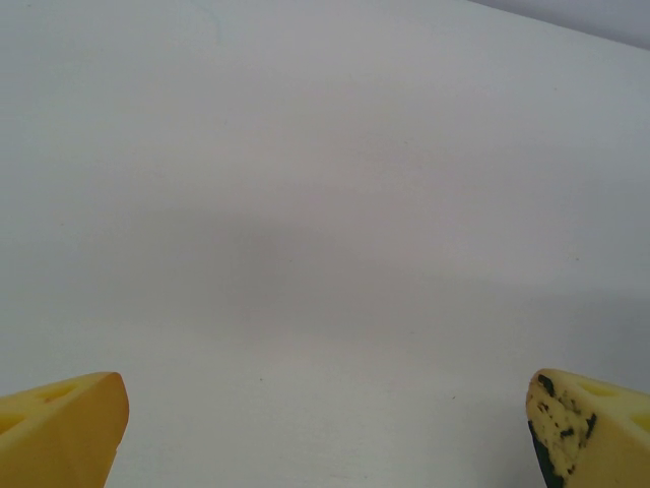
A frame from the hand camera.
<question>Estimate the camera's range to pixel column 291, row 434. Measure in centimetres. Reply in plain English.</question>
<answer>That's 22.2 cm.</answer>
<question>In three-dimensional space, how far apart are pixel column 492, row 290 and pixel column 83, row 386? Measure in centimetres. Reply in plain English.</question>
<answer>Estimated: 26.8 cm.</answer>
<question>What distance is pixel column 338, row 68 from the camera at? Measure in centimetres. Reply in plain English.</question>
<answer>Roughly 34.9 cm.</answer>
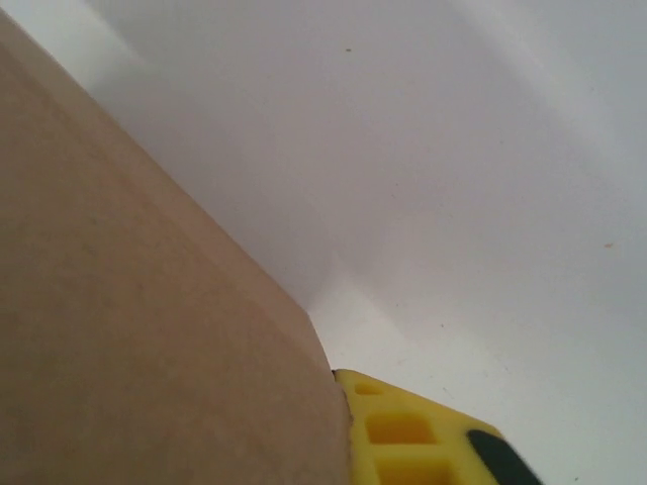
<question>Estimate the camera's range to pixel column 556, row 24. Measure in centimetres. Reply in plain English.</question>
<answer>That's 20.2 cm.</answer>
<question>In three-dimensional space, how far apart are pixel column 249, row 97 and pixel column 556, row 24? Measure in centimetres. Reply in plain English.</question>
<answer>Estimated: 16.3 cm.</answer>
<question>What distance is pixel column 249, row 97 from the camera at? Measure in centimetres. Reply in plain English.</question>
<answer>Roughly 19.1 cm.</answer>
